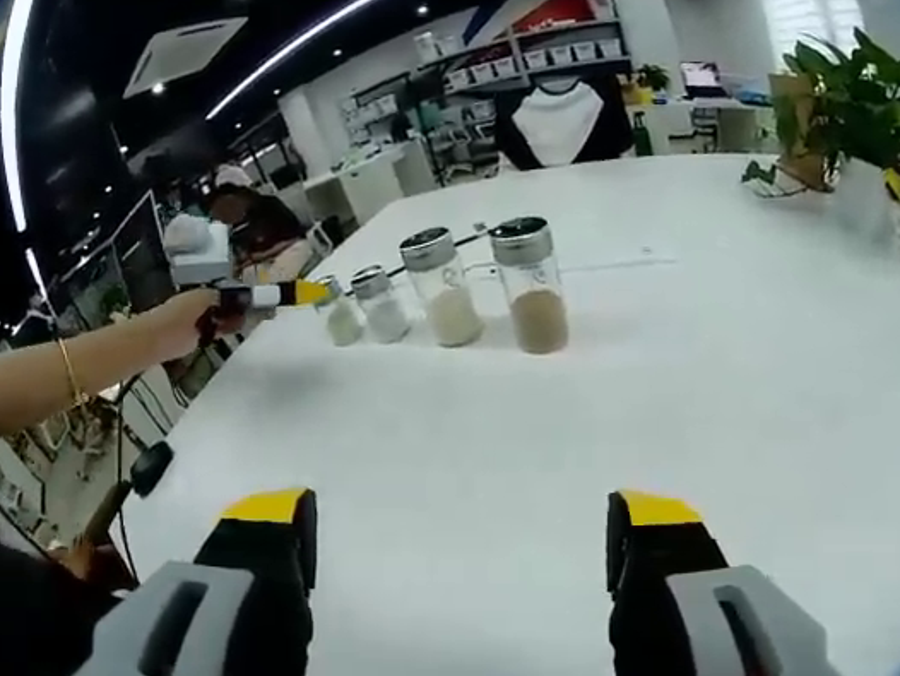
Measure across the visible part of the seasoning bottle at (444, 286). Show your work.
True size ≈ 4.9 cm
Opposite edges: (420, 296), (465, 279)
Apparent size = √((465 - 420)² + (296 - 279)²) = 48 px
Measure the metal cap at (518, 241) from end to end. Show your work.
True size ≈ 5.1 cm
Opposite edges: (491, 241), (551, 241)
Apparent size = 551 - 491 = 60 px
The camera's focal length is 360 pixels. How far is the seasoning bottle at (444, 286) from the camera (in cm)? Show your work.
Distance from the camera = focal length × true size / apparent size = 360 × 4.9 / 48 = 36.8 cm
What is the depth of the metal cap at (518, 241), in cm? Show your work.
Distance from the camera = focal length × true size / apparent size = 360 × 5.1 / 60 = 30.6 cm
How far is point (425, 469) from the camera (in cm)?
28.0
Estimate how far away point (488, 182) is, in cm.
98.4
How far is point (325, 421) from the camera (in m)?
0.364
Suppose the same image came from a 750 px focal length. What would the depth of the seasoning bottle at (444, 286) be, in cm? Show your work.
Distance from the camera = focal length × true size / apparent size = 750 × 4.9 / 48 = 76.6 cm
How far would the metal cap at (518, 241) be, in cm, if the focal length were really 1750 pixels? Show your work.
Distance from the camera = focal length × true size / apparent size = 1750 × 5.1 / 60 = 148.8 cm
